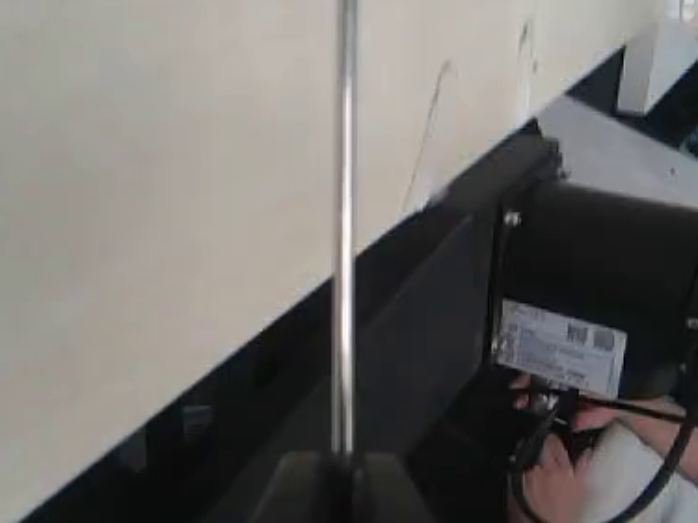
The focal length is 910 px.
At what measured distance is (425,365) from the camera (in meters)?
0.41

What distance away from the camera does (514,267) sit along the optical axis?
43.8 cm

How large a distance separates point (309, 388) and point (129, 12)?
172 mm

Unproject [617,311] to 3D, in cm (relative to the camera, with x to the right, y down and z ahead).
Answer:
(12.2, 2.3, 42.1)

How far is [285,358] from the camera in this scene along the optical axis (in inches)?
13.08

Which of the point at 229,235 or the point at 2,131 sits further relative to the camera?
the point at 229,235

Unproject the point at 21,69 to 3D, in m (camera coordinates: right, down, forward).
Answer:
(-0.069, -0.040, 0.193)

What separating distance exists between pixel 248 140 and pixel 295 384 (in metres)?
0.10

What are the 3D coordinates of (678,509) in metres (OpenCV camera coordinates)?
(0.422, 0.318, 1.186)

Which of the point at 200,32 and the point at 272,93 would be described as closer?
the point at 200,32

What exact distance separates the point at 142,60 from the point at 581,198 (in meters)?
0.27

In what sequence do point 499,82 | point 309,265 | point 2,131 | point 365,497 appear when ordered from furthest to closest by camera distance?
point 499,82 > point 309,265 > point 2,131 > point 365,497

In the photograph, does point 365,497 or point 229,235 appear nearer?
point 365,497

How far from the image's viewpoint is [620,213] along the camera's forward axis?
43.2cm

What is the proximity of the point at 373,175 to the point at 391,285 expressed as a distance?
1.88 inches

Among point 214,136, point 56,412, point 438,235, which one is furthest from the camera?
point 438,235

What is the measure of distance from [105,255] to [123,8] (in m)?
0.06

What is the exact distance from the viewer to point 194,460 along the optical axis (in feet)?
0.96

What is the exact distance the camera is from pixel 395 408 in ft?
1.31

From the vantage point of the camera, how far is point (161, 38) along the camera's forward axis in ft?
0.76

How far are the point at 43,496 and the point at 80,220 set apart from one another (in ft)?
0.23

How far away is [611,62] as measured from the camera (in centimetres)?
79.0

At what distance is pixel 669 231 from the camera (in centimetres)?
42.0
